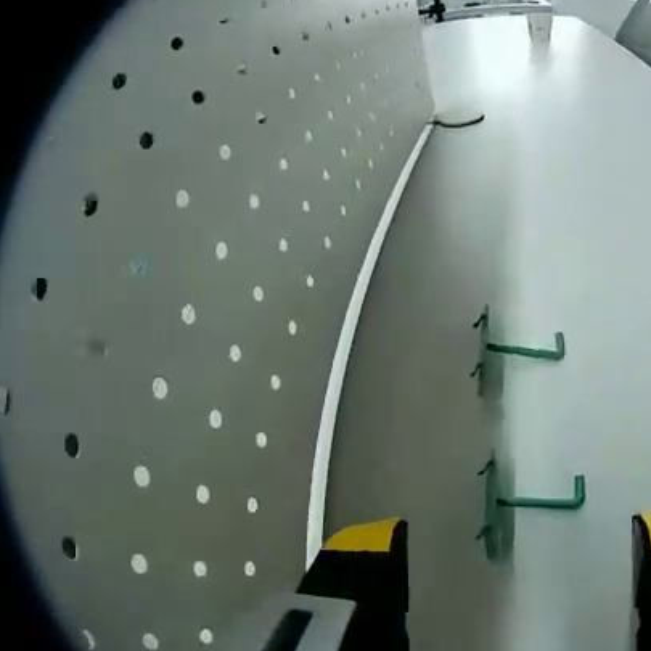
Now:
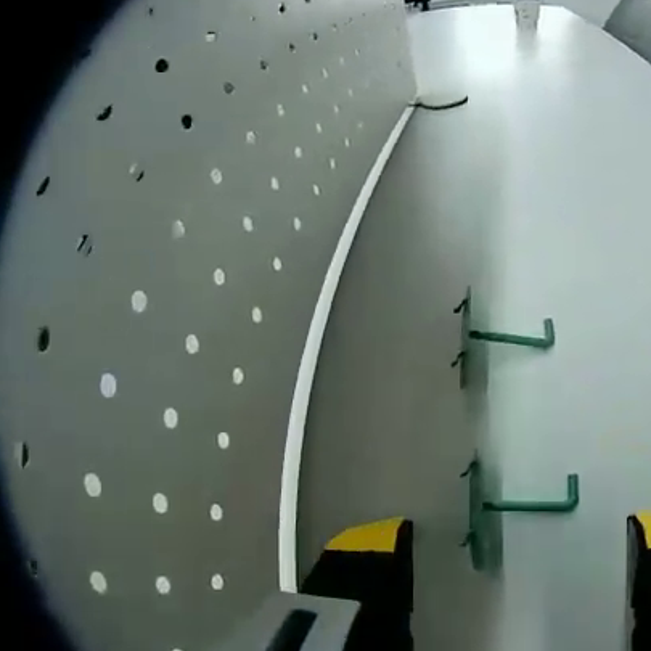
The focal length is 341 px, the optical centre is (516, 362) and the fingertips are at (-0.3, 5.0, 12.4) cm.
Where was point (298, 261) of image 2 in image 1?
[328, 279]
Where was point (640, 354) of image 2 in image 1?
[646, 364]
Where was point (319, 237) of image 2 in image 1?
[346, 256]
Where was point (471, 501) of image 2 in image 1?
[487, 497]
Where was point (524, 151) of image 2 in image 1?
[535, 164]
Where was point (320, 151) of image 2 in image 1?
[346, 173]
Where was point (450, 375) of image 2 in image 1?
[468, 384]
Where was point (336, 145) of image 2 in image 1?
[361, 167]
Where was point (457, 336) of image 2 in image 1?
[475, 349]
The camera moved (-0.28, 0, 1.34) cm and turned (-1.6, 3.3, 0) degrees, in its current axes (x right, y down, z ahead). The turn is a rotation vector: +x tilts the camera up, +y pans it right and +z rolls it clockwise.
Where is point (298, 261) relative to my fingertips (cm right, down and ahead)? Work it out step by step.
Same point in image 1: (328, 279)
Lens distortion: too large to triangulate
Depth by eye ≈ 13.2 cm
Right of the camera ≈ -10.4 cm
Down from the camera ≈ -4.8 cm
Offset = (right, down, depth) - fingertips = (-10.4, -4.8, 13.2) - (-0.3, 5.0, 12.4) = (-10.1, -9.8, 0.8) cm
Would the fingertips close on that exact spot? no
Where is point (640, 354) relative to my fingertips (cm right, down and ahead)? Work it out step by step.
Same point in image 1: (646, 364)
Lens distortion: too large to triangulate
Depth by eye ≈ 15.4 cm
Right of the camera ≈ 5.9 cm
Down from the camera ≈ -0.4 cm
Offset = (right, down, depth) - fingertips = (5.9, -0.4, 15.4) - (-0.3, 5.0, 12.4) = (6.2, -5.4, 3.0) cm
Would the fingertips close on that exact spot? no
